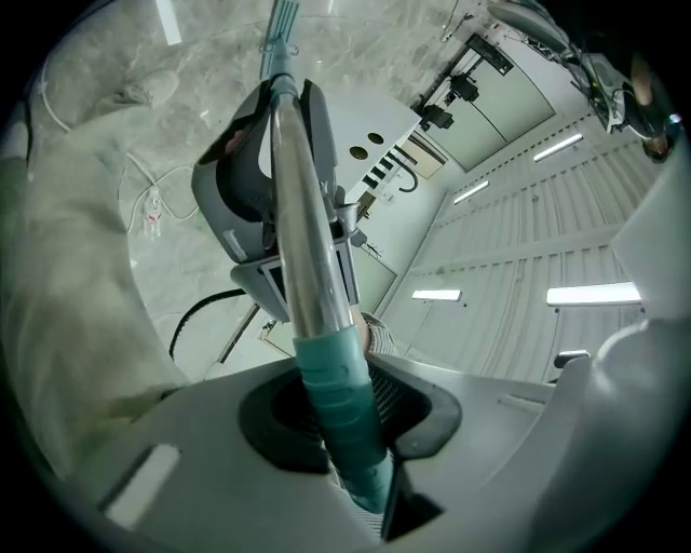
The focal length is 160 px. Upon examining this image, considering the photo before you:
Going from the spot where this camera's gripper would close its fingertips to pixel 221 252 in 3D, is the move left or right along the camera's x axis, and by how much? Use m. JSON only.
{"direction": "left", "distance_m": 1.006}

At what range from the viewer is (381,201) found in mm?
4386

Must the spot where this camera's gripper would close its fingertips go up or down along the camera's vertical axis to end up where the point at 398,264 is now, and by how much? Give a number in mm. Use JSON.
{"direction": "up", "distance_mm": 372}

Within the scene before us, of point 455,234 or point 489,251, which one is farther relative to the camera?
point 455,234

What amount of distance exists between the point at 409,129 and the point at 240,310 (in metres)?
3.549

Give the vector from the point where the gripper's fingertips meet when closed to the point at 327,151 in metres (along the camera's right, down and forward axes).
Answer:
(-0.024, -0.157, 0.007)

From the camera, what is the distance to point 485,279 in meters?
2.352

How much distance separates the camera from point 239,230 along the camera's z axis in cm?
8.3

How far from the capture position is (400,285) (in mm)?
4531

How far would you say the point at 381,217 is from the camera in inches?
172.45

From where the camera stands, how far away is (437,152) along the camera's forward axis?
4.114m

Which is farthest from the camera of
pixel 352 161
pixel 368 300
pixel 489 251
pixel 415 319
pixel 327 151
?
pixel 368 300

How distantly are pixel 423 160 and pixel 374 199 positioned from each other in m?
2.499

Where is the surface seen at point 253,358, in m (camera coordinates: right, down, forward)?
(-2.384, 2.117, 3.566)

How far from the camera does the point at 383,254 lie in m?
4.386

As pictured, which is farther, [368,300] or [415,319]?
[368,300]

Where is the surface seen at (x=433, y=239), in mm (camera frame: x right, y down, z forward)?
(2561, -1066, 4415)

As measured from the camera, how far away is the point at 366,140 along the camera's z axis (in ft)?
2.736

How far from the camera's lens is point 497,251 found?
2262mm

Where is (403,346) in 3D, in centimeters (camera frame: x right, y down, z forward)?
(118.0, 148.1, 313.8)

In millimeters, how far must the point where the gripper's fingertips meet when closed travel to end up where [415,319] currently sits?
3650

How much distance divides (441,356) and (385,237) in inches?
127.35

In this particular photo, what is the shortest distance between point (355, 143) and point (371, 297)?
12.585ft

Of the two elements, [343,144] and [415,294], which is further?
[415,294]

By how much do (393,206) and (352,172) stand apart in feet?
13.710

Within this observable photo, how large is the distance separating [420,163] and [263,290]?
6.308m

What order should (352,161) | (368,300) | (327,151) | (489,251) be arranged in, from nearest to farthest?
1. (327,151)
2. (352,161)
3. (489,251)
4. (368,300)
